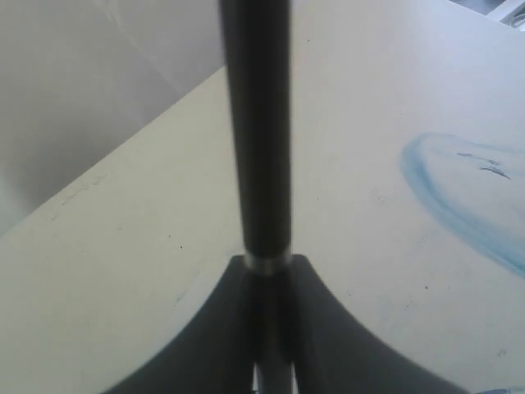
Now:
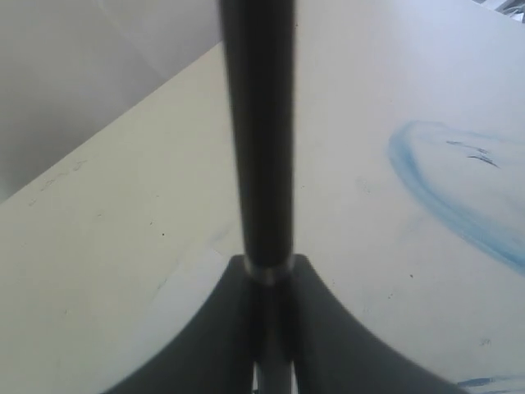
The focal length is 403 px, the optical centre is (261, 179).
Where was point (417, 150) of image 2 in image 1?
[429, 162]
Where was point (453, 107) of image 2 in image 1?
[463, 120]
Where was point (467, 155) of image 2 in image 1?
[479, 167]
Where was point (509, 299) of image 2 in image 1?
[524, 309]
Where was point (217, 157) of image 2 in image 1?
[232, 171]
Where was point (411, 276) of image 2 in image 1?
[425, 287]
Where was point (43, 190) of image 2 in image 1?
[64, 206]
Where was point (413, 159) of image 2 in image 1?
[424, 171]
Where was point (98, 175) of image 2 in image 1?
[116, 190]
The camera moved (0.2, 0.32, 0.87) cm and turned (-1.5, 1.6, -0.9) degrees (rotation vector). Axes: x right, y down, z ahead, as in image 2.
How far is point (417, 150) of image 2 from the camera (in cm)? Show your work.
In image 1: (429, 162)
Lens distortion: small
Without the rotation = (429, 162) rotated by (1.5, -1.6, 0.9) degrees = (416, 154)
Disparity in y = 154 − 150 = 4 px, too small to triangulate
Depth ≈ 33.4 cm
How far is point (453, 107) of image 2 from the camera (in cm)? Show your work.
In image 1: (463, 120)
Lens distortion: small
Without the rotation = (463, 120) rotated by (1.5, -1.6, 0.9) degrees = (451, 113)
Disparity in y = 113 − 107 = 6 px, too small to triangulate
Depth ≈ 34.2 cm
